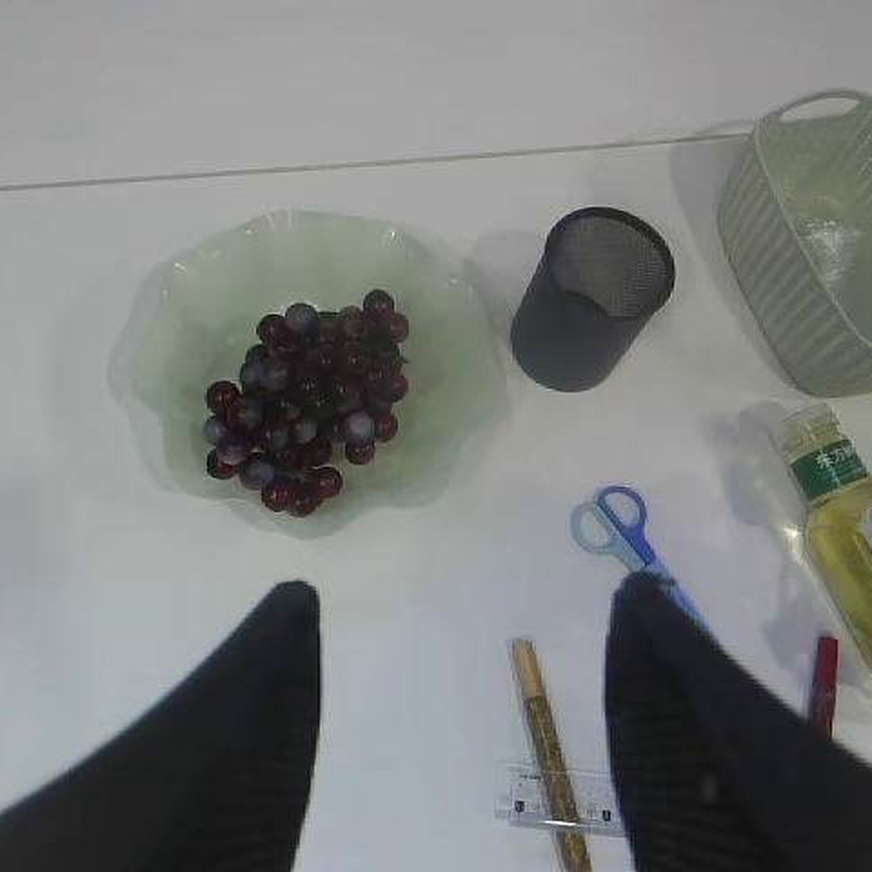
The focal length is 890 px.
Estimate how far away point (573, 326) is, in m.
0.554
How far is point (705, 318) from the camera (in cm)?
67.6
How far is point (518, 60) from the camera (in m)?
0.755
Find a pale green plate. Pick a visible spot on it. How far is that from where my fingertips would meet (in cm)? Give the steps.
Where the fingertips would meet: at (466, 640), depth ≈ 12.0 cm
Pale green plate: at (322, 258), depth ≈ 60.0 cm
Forward = object depth − fingertip depth = 60.0 − 12.0 = 48.0 cm
Right of the fingertips ≈ -8.8 cm
Down from the fingertips ≈ -13.0 cm
Total distance = √(forward² + right² + down²) = √(48.0² + (-8.8)² + (-13.0)²) = 50.5 cm
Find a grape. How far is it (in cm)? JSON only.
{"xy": [358, 426], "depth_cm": 51.5}
